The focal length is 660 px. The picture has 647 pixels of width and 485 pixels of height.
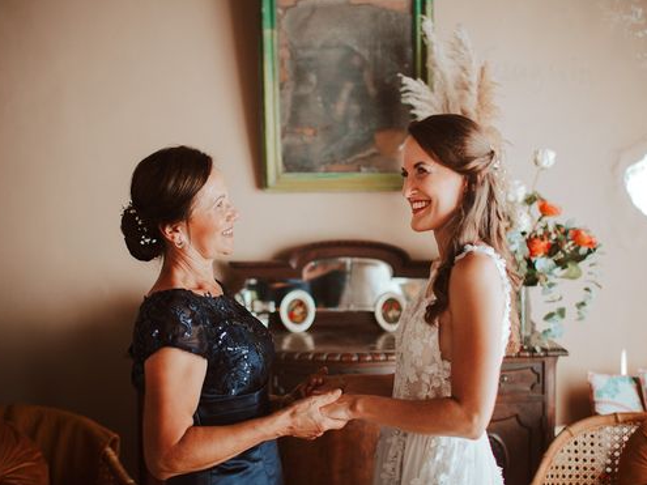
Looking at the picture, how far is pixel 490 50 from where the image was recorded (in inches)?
124

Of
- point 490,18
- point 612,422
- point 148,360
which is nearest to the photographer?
point 148,360

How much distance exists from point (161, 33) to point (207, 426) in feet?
7.39

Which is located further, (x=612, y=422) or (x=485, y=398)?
(x=612, y=422)

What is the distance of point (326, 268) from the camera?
320 cm

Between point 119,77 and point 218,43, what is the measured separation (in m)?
0.51

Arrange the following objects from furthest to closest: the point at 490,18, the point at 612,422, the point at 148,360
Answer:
the point at 490,18 > the point at 612,422 > the point at 148,360

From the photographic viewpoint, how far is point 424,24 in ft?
9.78

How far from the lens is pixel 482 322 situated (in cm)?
148

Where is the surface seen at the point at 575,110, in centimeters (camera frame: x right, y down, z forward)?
(122, -64, 315)

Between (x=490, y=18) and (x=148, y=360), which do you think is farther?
(x=490, y=18)

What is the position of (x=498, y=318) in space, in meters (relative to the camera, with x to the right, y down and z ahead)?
(0.40, 0.17, 1.51)

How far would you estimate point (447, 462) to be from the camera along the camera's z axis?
166 centimetres

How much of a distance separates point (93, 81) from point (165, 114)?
0.39 meters

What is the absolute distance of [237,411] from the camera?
164 cm

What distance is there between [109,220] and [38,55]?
871 millimetres

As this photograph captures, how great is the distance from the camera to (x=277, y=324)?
10.4 feet

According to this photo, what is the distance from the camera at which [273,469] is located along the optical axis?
1.76 metres

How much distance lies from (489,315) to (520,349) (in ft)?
4.40

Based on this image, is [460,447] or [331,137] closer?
[460,447]

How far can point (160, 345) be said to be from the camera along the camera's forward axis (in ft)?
4.83

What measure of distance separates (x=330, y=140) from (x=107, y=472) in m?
1.72

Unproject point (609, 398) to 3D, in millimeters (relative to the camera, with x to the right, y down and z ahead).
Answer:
(1332, 723, 3052)
